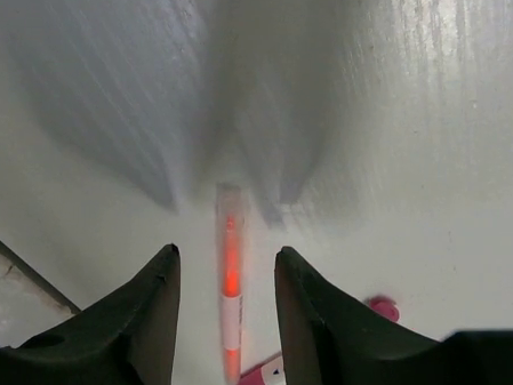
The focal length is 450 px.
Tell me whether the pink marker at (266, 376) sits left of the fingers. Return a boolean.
false

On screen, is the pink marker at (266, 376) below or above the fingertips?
below

